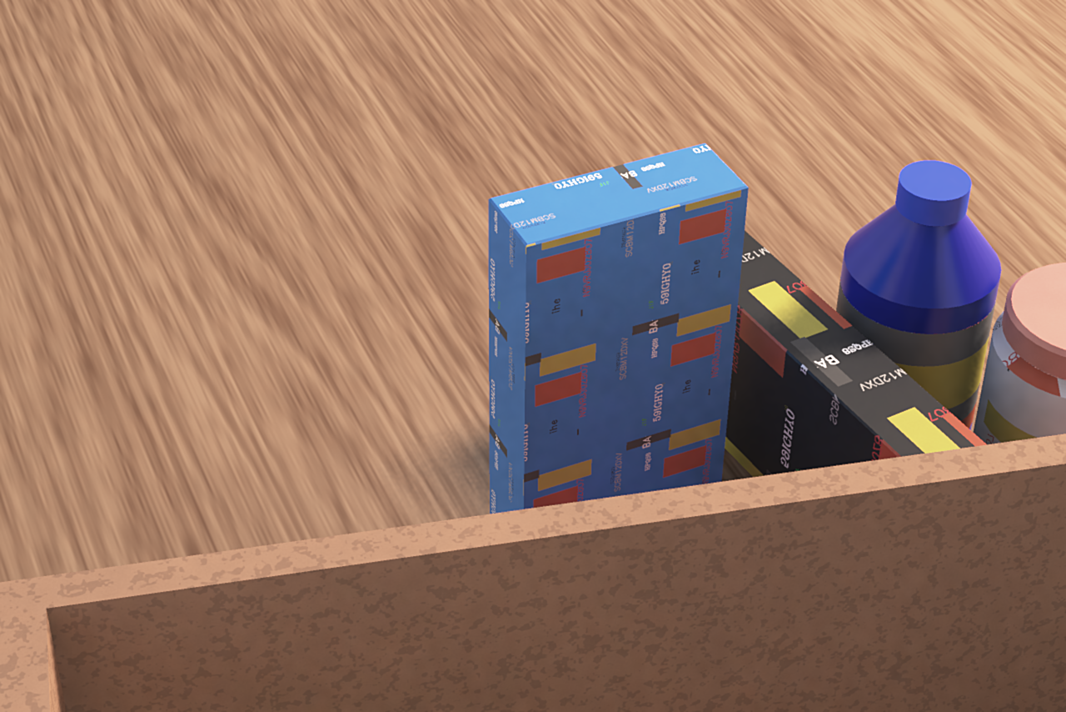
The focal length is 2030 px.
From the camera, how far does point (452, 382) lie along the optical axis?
0.957 m

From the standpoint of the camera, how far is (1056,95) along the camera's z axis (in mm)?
1163

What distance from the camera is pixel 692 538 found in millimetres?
646

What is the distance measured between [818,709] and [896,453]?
128 mm

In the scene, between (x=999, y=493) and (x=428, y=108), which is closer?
(x=999, y=493)

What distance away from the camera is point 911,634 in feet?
2.291

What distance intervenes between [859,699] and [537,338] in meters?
0.184

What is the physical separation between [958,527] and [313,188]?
508 mm

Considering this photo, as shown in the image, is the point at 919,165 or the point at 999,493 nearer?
the point at 999,493

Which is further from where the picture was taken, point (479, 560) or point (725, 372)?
point (725, 372)

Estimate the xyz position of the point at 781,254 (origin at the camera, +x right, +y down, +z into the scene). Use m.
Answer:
(0.127, -0.052, 1.040)

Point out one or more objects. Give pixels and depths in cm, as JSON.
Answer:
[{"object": "box", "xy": [613, 330], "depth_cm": 79.9}]

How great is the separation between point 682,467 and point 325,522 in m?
0.157

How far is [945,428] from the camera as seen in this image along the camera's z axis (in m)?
0.809

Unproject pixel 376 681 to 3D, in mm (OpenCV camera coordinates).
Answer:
(-51, 105, 656)

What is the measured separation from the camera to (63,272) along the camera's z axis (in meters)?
1.022

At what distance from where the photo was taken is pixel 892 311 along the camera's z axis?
85.5 centimetres

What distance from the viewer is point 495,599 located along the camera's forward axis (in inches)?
25.35
